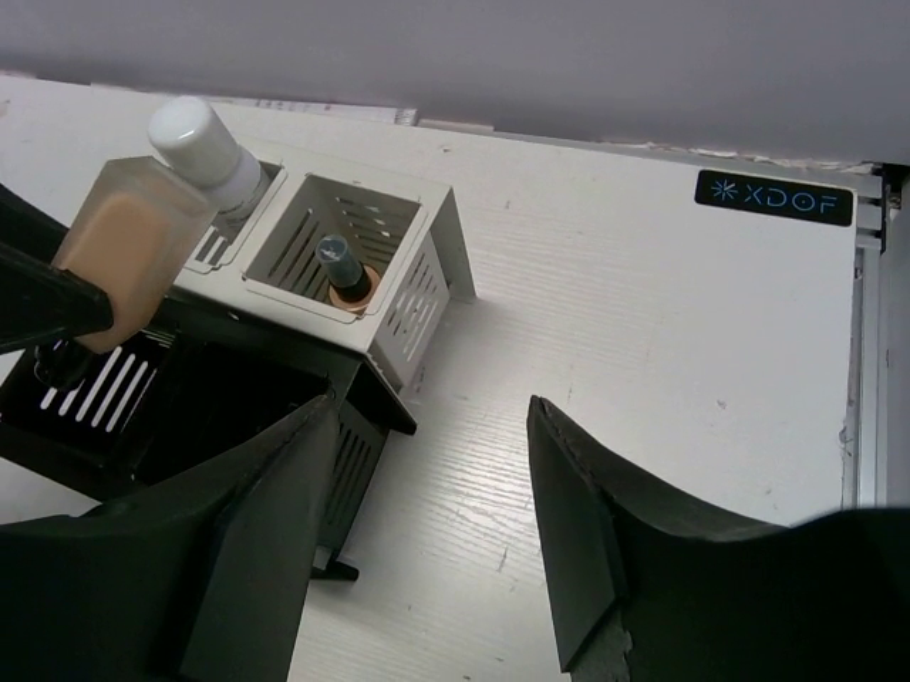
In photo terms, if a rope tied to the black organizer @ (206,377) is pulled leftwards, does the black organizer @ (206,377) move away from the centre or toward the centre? away from the centre
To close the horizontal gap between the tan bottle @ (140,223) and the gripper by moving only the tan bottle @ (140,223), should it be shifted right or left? right
